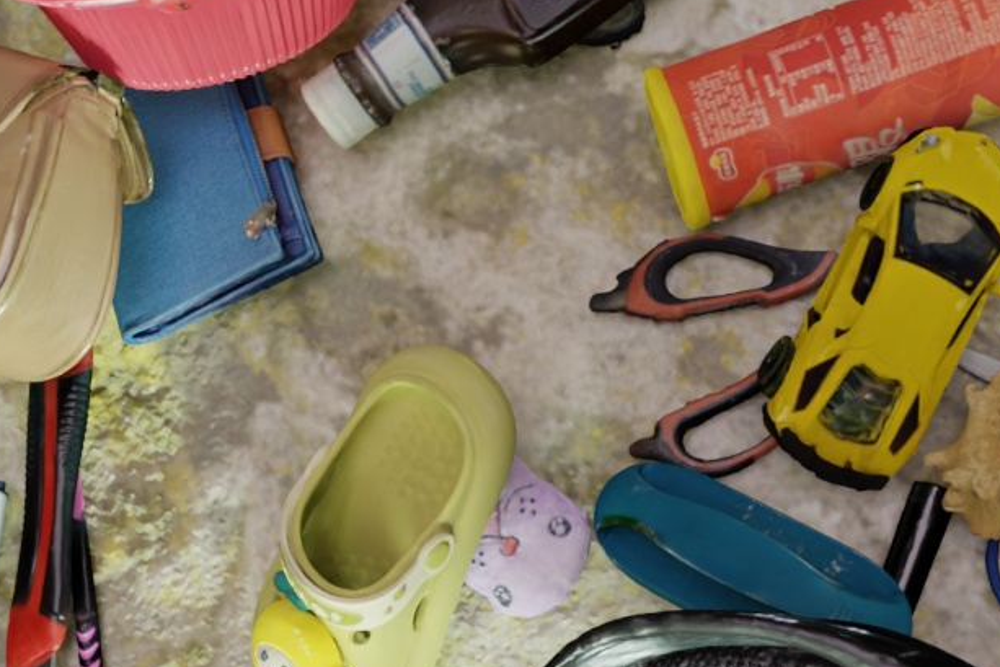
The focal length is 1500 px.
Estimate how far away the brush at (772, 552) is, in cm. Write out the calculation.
Edges: (605, 483), (907, 634)
Real span parallel to the image plane ≈ 13.8 cm
Span in pixels = √((907 - 605)² + (634 - 483)²) = 338 px
Distance from the camera = focal length · real span / span in pixels = 1500 · 13.8 / 338 = 61.2 cm
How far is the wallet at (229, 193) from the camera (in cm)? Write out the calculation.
Edges: (144, 90), (144, 343)
Real span parallel to the image plane ≈ 12.0 cm
Span in pixels = 343 - 90 = 253 px
Distance from the camera = focal length · real span / span in pixels = 1500 · 12.0 / 253 = 71.1 cm
